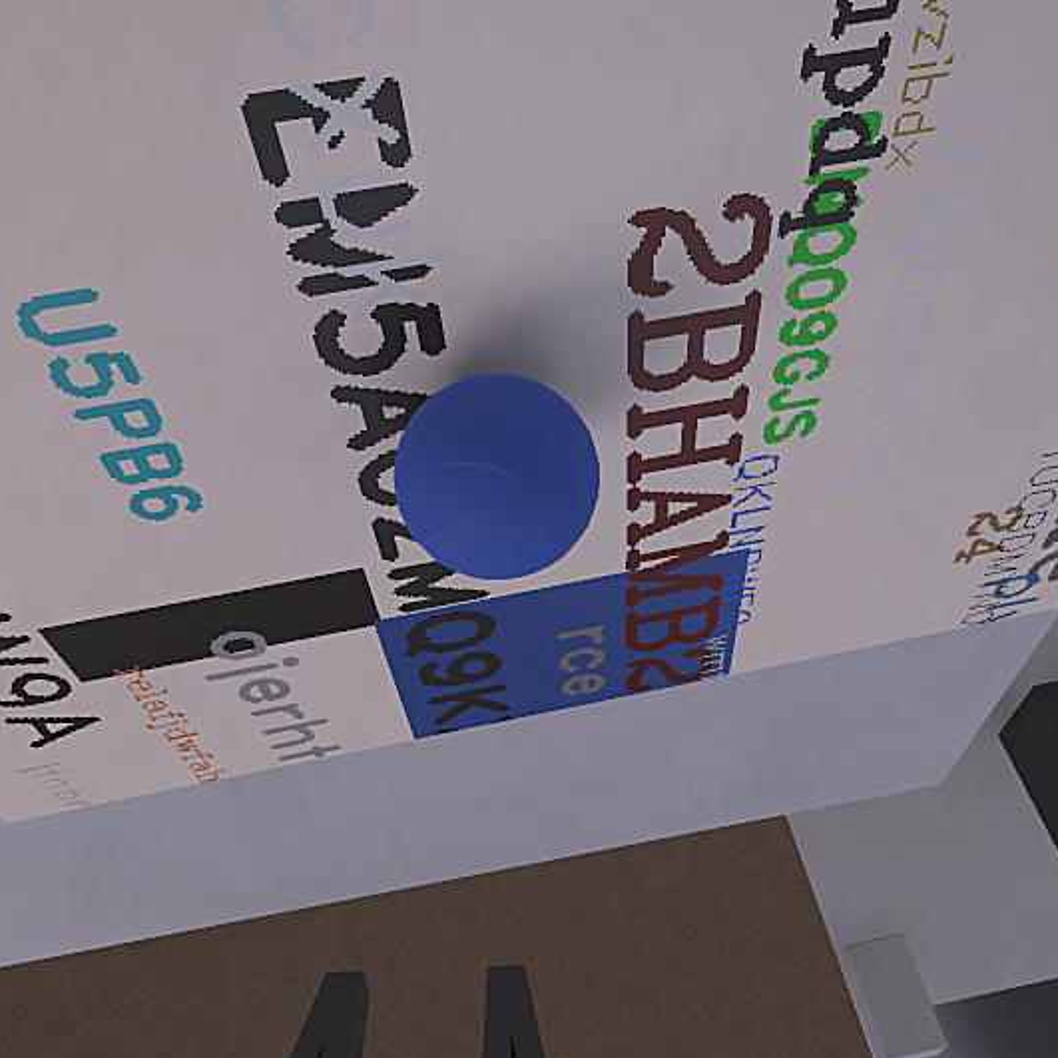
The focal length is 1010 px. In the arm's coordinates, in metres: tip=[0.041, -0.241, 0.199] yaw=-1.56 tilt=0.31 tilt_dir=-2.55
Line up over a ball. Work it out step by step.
Ball: pixel (497, 477)
Where the gripper would land: (351, 336)
Error right in the image: about 0.021 m
Error up in the image: about -0.008 m
Image right, in the arm's axes = (cos(yaw), sin(yaw)) = (cos(-1.56), sin(-1.56)) = (0.011, -1.000)
Image up, in the arm's axes = (-sin(yaw), cos(yaw)) = (1.000, 0.011)
Move = error right * image right + error up * image up = 0.021 * (0.011, -1.000) + (-0.008) * (1.000, 0.011) = (-0.008, -0.021) m
Target = tip + move = (0.041, -0.241) + (-0.008, -0.021) = (0.033, -0.262) m
Length of the move = sqrt((-0.008)^2 + (-0.021)^2) = 0.022 m
Already lined up (within 0.02 m)? 0.022 >= 0.02, so no
